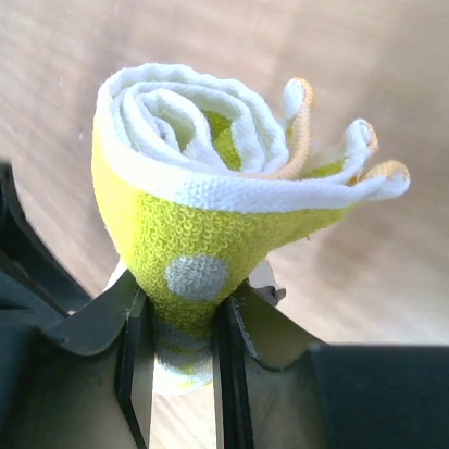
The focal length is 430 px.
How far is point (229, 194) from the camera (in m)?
0.082
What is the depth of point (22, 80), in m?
0.461
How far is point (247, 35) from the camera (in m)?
0.265
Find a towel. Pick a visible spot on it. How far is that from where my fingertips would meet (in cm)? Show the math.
Where the fingertips would meet: pixel (184, 262), depth ≈ 14.9 cm
Towel: pixel (207, 181), depth ≈ 8.1 cm
Ahead = object depth − fingertip depth = 8.1 − 14.9 = -6.8 cm
Right of the fingertips ≈ 0.5 cm
Down from the fingertips ≈ -2.4 cm
Total distance = √(ahead² + right² + down²) = √((-6.8)² + 0.5² + (-2.4)²) = 7.2 cm
